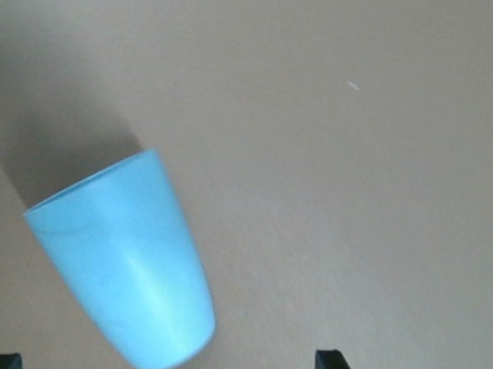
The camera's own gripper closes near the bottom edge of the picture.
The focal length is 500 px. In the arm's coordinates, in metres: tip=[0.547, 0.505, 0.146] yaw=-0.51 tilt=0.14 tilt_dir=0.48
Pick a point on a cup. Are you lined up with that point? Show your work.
Cup: at (127, 259)
Spot straight below the gripper: (166, 293)
Error right in the image ≈ -0.019 m
Error up in the image ≈ 0.020 m
Image right, in the arm's axes = (cos(yaw), sin(yaw)) = (cos(-0.51), sin(-0.51)) = (0.873, -0.488)
Image up, in the arm's axes = (-sin(yaw), cos(yaw)) = (0.488, 0.873)
Move = error right · image right + error up · image up = -0.019 · (0.873, -0.488) + 0.020 · (0.488, 0.873) = (-0.007, 0.027) m
Target = tip + move = (0.547, 0.505) + (-0.007, 0.027) = (0.540, 0.532) m
Distance to move = √((-0.007)² + 0.027²) = 0.028 m
Lined up (within 0.02 m)? 0.028 ≥ 0.02, so no
